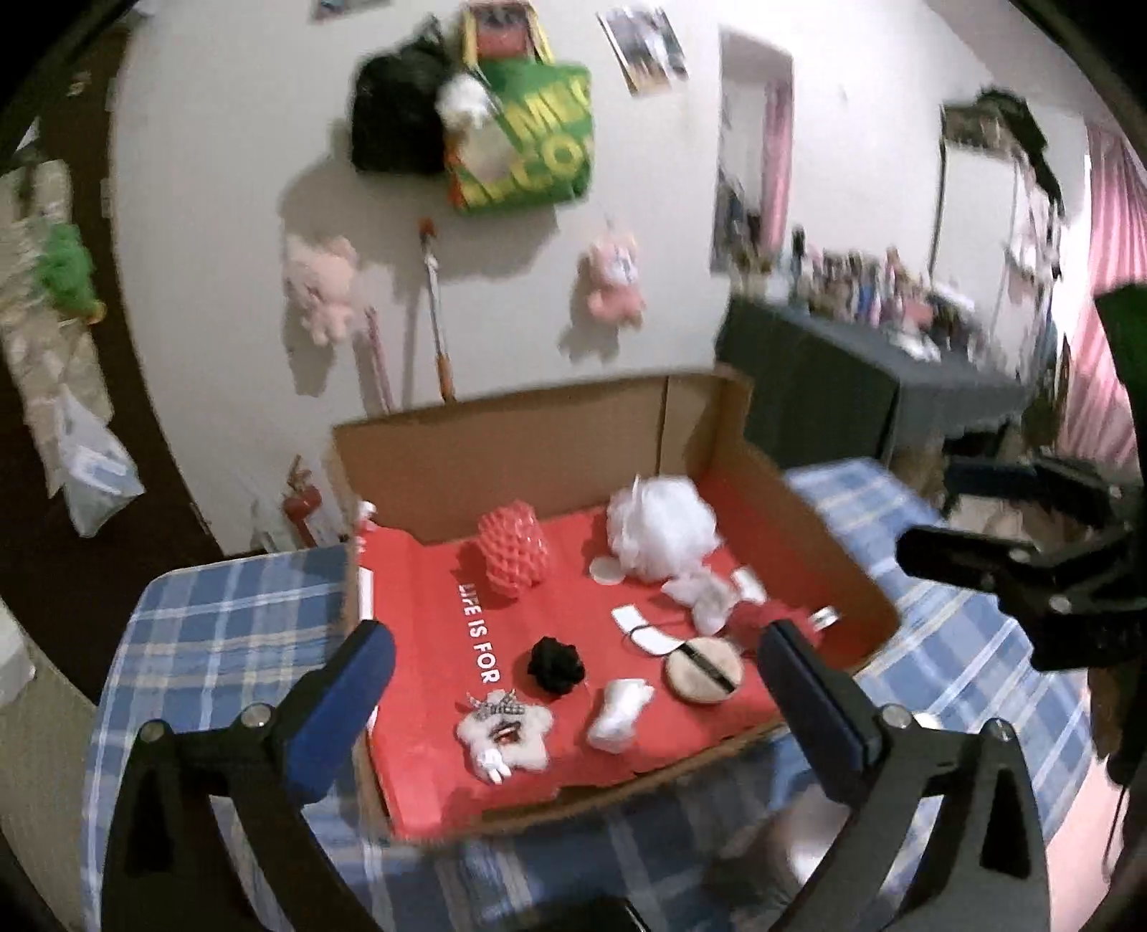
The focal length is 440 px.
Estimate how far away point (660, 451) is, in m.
0.413
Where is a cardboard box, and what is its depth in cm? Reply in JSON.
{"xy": [545, 438], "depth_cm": 36.4}
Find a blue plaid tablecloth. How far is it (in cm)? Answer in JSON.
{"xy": [214, 630], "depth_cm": 29.3}
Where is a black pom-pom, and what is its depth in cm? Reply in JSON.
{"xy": [557, 663], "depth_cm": 26.7}
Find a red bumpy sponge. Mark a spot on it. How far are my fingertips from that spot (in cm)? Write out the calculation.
Where the fingertips would meet: at (573, 611), depth: about 13.1 cm
Red bumpy sponge: at (510, 553), depth: about 32.2 cm
Forward = object depth - fingertip depth = 32.2 - 13.1 = 19.1 cm
Right of the fingertips: about -4.7 cm
Down from the fingertips: about 0.7 cm
Straight-line distance = sqrt(forward^2 + right^2 + down^2) = sqrt(19.1^2 + (-4.7)^2 + 0.7^2) = 19.7 cm
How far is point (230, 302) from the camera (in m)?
0.810
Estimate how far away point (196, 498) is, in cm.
108.0
